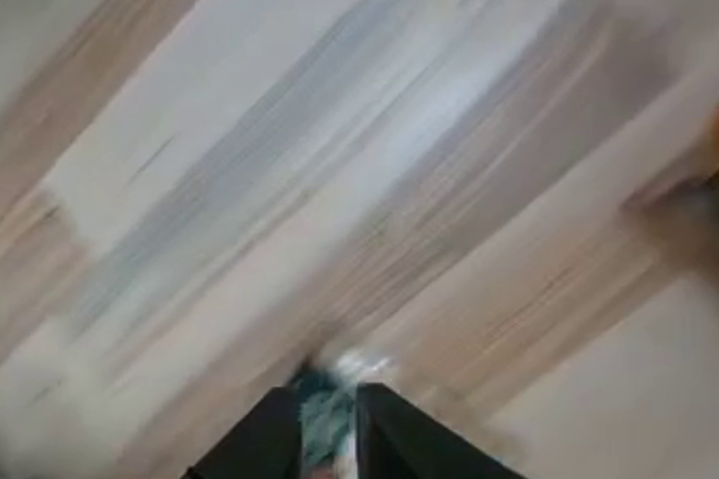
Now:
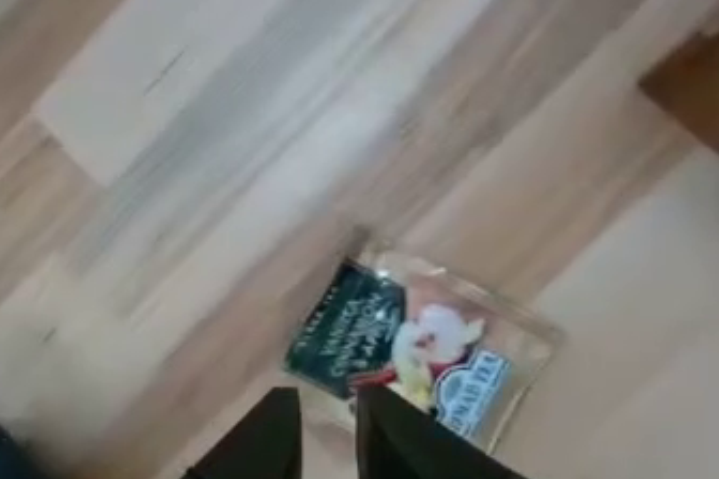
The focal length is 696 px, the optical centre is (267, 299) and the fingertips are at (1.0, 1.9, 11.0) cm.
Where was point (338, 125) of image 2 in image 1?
[308, 223]
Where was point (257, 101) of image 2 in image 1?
[235, 194]
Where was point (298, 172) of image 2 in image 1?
[268, 266]
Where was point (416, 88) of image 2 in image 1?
[385, 194]
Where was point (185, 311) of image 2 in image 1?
[163, 384]
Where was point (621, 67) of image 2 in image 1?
[598, 187]
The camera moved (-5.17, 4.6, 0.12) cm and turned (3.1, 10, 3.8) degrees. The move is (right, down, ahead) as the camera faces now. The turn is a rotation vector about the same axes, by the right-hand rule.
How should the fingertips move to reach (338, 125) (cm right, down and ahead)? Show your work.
Match in image 1: (308, 223)
Lens distortion: small
Without the rotation = (308, 223) rotated by (-3.1, -10, -3.8) degrees = (182, 262)
Parallax in x = 182 - 338 = -156 px
Pixels from centre = 182 - 267 = -85 px
Depth = (focal length · move right - pixels from centre · move ahead) / parallax = (696 · (-5.17) - (-85) · 0.12) / (-156) = (-3598.32 - (-10.2)) / (-156) = -3588.12 / (-156) = 23.0 cm
Right of the camera = (x - centre x) · depth / focal length = (338 - 267) · 23.0 / 696 = 2.3 cm
Down from the camera = (y - centre y) · depth / focal length = (125 - 299) · 23.0 / 696 = -5.8 cm
Offset = (right, down, depth) - fingertips = (2.3, -5.8, 23.0) - (1.0, 1.9, 11.0) = (1.3, -7.7, 12.0) cm
If I closed now, would that point be between the fingertips? no
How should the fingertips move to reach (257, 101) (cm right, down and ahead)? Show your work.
Match in image 1: (235, 194)
Lens distortion: small
Without the rotation = (235, 194) rotated by (-3.1, -10, -3.8) degrees = (106, 237)
Parallax in x = 106 - 257 = -151 px
Pixels from centre = 106 - 267 = -161 px
Depth = (focal length · move right - pixels from centre · move ahead) / parallax = (696 · (-5.17) - (-161) · 0.12) / (-151) = (-3598.32 - (-19.32)) / (-151) = -3579 / (-151) = 23.7 cm
Right of the camera = (x - centre x) · depth / focal length = (257 - 267) · 23.7 / 696 = -0.3 cm
Down from the camera = (y - centre y) · depth / focal length = (101 - 299) · 23.7 / 696 = -6.7 cm
Offset = (right, down, depth) - fingertips = (-0.3, -6.7, 23.7) - (1.0, 1.9, 11.0) = (-1.3, -8.6, 12.7) cm
If I closed now, would that point be between the fingertips? no
